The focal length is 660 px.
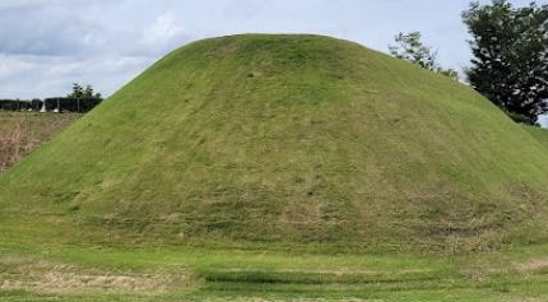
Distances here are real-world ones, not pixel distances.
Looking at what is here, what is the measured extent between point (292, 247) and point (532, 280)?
717cm

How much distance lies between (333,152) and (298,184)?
2.43m

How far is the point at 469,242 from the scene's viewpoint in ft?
67.1

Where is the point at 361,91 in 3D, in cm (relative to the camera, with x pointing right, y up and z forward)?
(393, 269, 2924)

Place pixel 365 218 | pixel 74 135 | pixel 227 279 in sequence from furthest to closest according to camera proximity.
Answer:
pixel 74 135 > pixel 365 218 > pixel 227 279

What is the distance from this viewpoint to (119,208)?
23306 mm

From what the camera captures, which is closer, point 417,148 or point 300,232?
point 300,232

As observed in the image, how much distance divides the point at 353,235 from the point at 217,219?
4558 millimetres

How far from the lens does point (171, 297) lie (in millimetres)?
16390

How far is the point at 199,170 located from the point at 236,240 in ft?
14.3

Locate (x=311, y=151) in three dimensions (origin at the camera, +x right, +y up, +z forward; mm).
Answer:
(1438, -1, 24795)

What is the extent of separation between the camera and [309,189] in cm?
2287

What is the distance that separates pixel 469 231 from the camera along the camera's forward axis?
2110cm

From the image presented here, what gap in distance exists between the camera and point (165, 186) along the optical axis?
78.5 feet

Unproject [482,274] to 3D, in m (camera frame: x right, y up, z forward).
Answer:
(6.00, -3.57, 18.33)

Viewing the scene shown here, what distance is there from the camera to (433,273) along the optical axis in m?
18.3

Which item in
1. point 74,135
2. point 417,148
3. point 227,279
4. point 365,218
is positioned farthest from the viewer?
point 74,135

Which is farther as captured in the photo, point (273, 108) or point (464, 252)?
point (273, 108)

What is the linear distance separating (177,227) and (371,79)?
1295cm

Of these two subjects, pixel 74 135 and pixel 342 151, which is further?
pixel 74 135

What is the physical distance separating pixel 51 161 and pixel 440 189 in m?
16.1

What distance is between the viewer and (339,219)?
2143cm

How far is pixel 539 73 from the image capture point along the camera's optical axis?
74739mm
